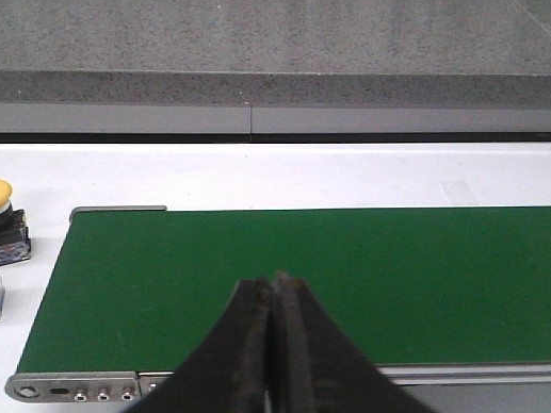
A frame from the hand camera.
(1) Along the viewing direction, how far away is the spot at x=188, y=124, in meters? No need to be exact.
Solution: 0.62m.
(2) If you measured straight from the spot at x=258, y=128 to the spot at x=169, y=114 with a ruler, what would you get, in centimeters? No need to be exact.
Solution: 11cm.
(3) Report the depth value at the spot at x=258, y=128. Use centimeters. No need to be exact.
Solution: 63cm.
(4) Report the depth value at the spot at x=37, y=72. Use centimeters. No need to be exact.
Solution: 56cm.
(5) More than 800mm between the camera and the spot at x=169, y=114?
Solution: No.
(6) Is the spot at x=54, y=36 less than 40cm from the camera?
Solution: No.
